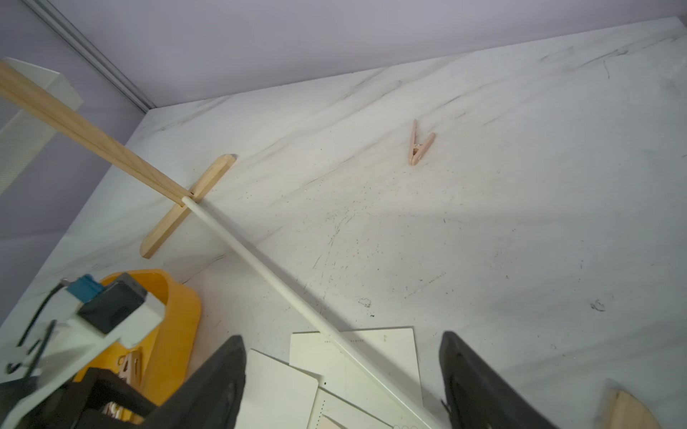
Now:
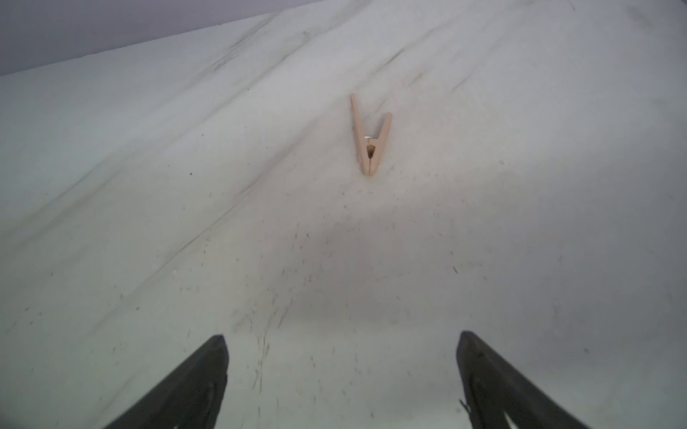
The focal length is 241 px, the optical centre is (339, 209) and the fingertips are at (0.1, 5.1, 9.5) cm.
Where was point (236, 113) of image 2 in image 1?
[349, 123]
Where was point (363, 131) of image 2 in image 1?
[415, 141]
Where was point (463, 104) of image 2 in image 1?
[487, 134]
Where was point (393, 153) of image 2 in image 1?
[430, 156]
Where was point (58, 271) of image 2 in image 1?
[259, 180]
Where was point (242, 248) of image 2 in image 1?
[337, 187]
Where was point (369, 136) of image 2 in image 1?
[418, 144]
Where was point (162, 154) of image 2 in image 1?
[310, 138]
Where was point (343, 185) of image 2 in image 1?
[396, 167]
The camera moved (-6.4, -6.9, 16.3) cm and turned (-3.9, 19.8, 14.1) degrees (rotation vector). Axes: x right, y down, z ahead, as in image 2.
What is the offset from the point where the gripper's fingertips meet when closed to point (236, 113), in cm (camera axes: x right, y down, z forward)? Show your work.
Match in image 1: (349, 123)
Lens distortion: small
Corrected for the turn = (349, 123) rotated by (3.9, -19.8, -14.1) degrees = (237, 109)
Disparity in y = 109 - 113 = -4 px, too small to triangulate
Estimated depth ~ 24.2 cm
Right of the camera ~ -10.3 cm
Down from the camera ~ -9.0 cm
Offset = (right, down, depth) - fingertips = (-10.3, -9.0, 24.2) - (0.1, 5.1, 9.5) = (-10.4, -14.1, 14.7) cm
Would closing now pinch that exact spot? no
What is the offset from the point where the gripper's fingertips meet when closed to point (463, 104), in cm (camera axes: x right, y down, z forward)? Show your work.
Match in image 1: (487, 134)
Lens distortion: small
Corrected for the turn = (487, 134) rotated by (3.9, -19.8, -14.1) degrees = (371, 105)
Disparity in x = 371 - 463 = -92 px
Pixels from centre = 371 - 339 = 32 px
Depth = (focal length * move right - pixels from centre * move ahead) / disparity = (241 * (-6.4) - 32 * 16.3) / (-92) = (-1542.4 - 521.6) / (-92) = -2064 / (-92) = 22.4 cm
Right of the camera ~ 11.6 cm
Down from the camera ~ -9.1 cm
Offset = (right, down, depth) - fingertips = (11.6, -9.1, 22.4) - (0.1, 5.1, 9.5) = (11.5, -14.2, 12.9) cm
Would closing now pinch that exact spot? no
